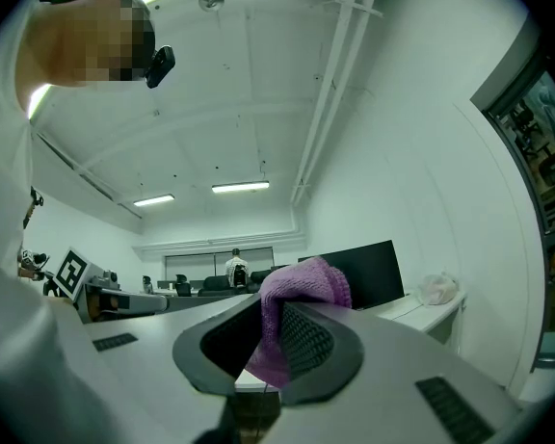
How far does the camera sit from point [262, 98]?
Its depth is about 71.8 in.
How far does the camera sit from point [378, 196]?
Its depth is about 57.5 in.
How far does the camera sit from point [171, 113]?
Its depth is about 65.6 in.
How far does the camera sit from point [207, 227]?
Its depth is about 164.7 in.
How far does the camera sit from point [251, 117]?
Its depth is about 83.4 in.
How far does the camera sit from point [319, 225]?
Its depth is about 132.8 in.
